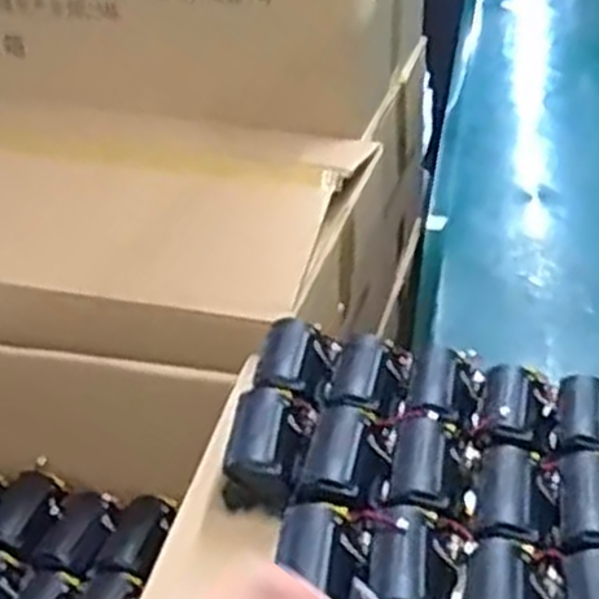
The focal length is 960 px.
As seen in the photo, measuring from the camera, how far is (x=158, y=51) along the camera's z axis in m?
0.932

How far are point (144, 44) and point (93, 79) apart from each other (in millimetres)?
78

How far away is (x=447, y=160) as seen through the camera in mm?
1000

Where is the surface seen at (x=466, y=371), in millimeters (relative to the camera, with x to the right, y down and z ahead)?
(111, 46, 652)

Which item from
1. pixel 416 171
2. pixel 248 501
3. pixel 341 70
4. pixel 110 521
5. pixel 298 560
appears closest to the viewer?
pixel 298 560

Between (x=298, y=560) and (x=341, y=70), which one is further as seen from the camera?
(x=341, y=70)

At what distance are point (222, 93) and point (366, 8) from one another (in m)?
0.169

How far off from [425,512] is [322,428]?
0.275 feet

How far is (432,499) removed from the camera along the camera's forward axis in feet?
1.817

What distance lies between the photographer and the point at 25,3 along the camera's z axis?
0.927m

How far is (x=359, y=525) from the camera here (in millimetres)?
547

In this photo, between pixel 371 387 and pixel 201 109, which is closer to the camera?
pixel 371 387

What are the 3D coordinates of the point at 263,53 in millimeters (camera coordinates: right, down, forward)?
(-34, -232, 886)

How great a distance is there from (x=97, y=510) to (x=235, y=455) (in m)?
0.221

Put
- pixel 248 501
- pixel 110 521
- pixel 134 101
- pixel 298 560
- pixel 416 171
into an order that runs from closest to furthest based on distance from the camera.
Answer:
pixel 298 560 → pixel 248 501 → pixel 110 521 → pixel 134 101 → pixel 416 171

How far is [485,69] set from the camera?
1250 mm

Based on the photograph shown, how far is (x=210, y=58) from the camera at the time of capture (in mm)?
917

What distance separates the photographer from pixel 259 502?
1.921 ft

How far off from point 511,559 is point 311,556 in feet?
0.342

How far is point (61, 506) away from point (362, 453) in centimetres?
28.6

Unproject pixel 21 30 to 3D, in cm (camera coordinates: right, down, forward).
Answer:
(-27.9, -26.9, 94.3)

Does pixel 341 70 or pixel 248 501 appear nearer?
pixel 248 501

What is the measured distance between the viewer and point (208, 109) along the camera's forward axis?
94.3cm
